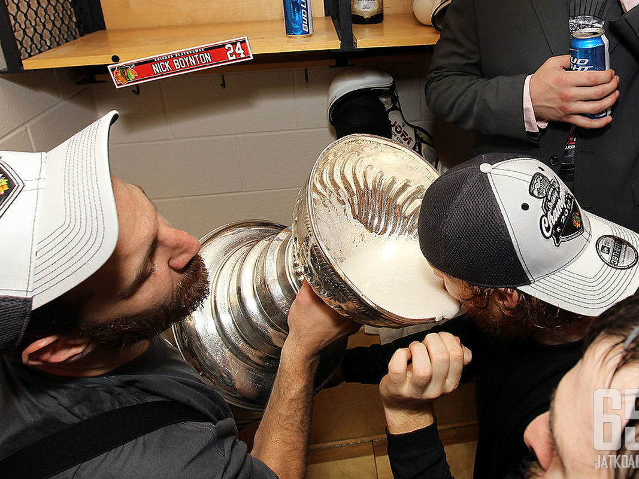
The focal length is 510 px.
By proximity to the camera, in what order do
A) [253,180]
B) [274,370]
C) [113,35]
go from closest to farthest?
1. [274,370]
2. [113,35]
3. [253,180]

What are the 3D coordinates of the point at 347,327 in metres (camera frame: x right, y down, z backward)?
(0.05, 0.14, -0.83)

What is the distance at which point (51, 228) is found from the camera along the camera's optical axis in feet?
1.87

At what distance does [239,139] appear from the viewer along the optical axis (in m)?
1.84

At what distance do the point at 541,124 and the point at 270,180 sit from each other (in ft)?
3.42

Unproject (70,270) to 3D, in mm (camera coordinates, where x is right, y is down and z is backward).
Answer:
(-278, 34, -560)

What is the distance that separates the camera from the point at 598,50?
37.8 inches

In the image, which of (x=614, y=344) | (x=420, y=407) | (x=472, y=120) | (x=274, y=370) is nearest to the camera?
(x=614, y=344)

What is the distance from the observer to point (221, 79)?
1.74m

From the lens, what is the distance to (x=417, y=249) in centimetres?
88

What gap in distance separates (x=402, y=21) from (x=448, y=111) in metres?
0.49

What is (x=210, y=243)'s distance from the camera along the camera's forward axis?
1069 millimetres

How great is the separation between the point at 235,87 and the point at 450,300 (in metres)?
1.24

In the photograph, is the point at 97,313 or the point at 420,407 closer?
the point at 97,313

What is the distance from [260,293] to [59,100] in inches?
43.1

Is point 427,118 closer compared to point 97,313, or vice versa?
point 97,313

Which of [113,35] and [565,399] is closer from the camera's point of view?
[565,399]

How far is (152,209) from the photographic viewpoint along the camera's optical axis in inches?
28.5

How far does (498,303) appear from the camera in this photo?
81 cm

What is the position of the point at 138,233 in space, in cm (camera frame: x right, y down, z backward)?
(-24, -1, -67)

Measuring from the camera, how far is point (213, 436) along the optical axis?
67 centimetres

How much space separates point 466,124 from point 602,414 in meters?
0.93

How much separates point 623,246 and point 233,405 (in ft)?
2.45
